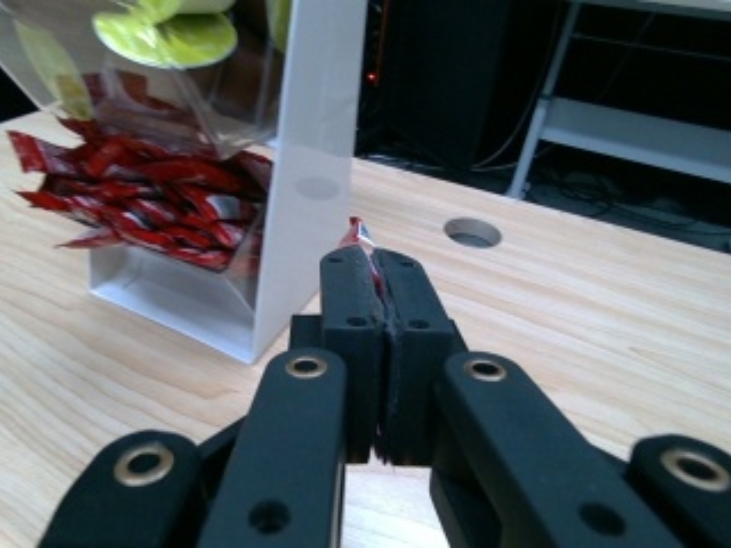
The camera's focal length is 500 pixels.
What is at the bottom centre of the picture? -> A black robot gripper
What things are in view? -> Gripper, red packets, dispenser, wooden table, shelf, cables
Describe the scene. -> A black two-fingered gripper holds a small red packet above a light wooden table. To the left stands a white and clear dispenser filled with red packets, with something green near its top. Behind the table are a shelf with metal legs, some cables and a dark area with a small red light.
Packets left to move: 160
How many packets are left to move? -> There are 160 packets left to move.
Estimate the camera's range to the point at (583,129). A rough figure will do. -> 169 cm
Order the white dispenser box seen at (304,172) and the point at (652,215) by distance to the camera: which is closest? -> the white dispenser box seen at (304,172)
